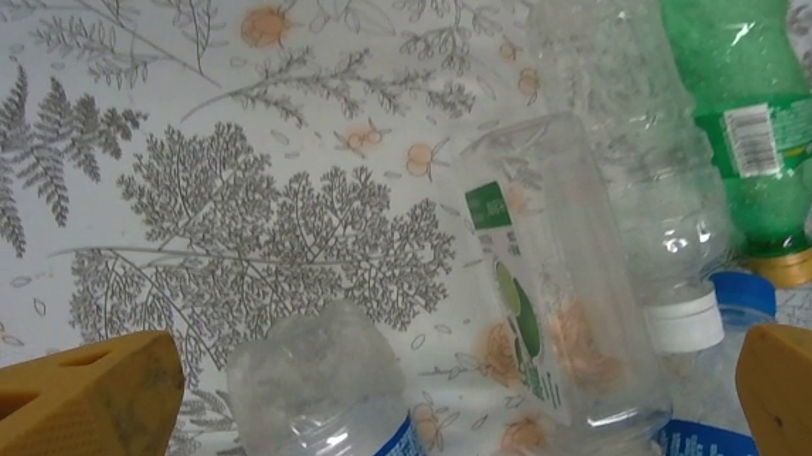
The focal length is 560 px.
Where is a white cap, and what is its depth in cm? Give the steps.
Position in the image: (682, 326)
Endpoints: (679, 303), (696, 350)
Span in pixels = √((696 − 679)² + (350 − 303)²) = 50 px
Physical span ≈ 2.1 cm
Depth = focal length × physical span ÷ span in pixels = 560 × 2.1 ÷ 50 = 23.5 cm
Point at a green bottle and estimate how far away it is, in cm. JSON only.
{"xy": [723, 10], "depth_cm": 24.7}
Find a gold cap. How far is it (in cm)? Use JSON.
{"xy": [795, 269], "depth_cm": 26.6}
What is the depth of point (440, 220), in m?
0.259
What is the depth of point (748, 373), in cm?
9.1
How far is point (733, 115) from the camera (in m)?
0.247
